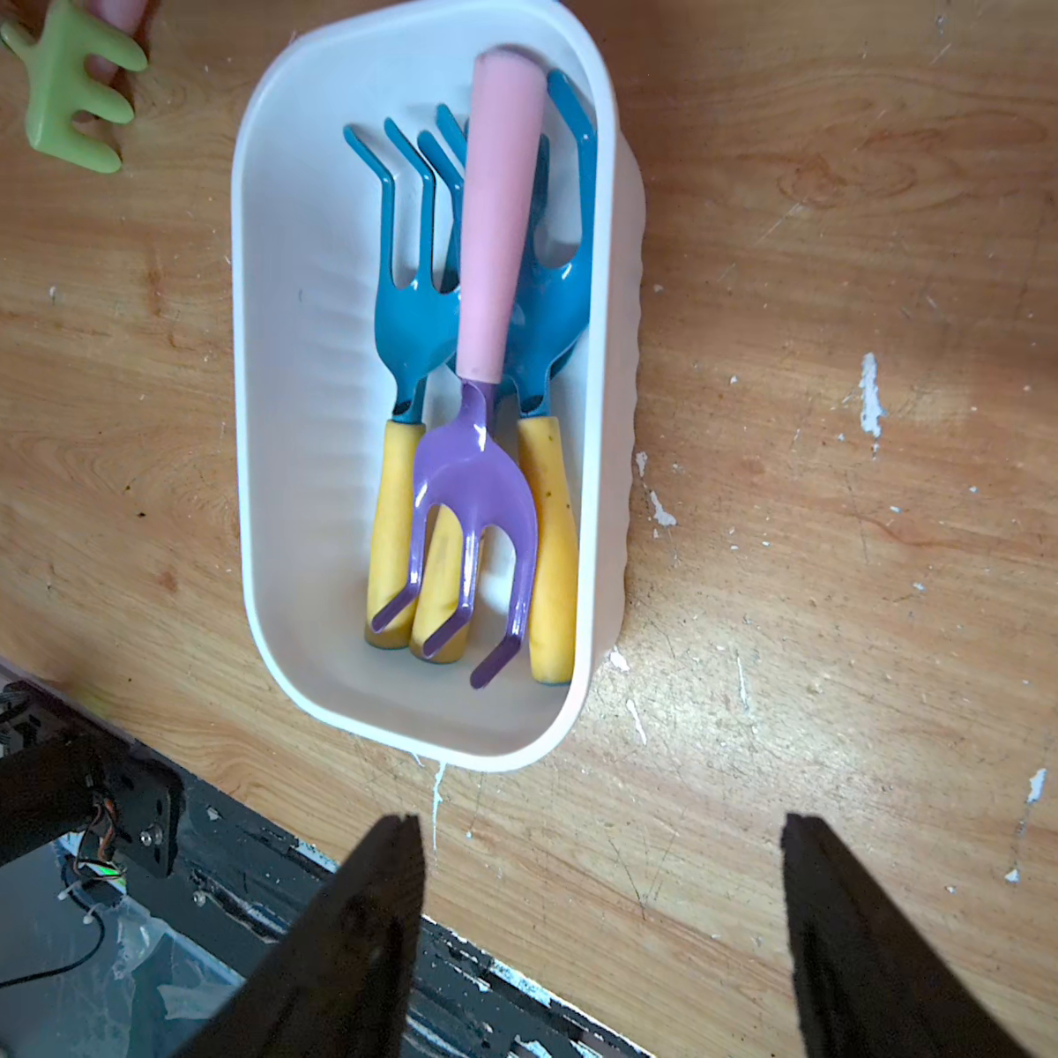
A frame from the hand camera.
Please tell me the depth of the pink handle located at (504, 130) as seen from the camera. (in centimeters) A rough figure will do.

20 centimeters

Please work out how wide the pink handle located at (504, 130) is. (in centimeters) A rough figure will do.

2 centimeters

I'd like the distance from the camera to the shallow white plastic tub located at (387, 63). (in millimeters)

219 millimeters

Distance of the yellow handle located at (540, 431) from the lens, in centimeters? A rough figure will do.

24 centimeters

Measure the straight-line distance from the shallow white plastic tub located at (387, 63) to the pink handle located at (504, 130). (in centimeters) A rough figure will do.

6 centimeters

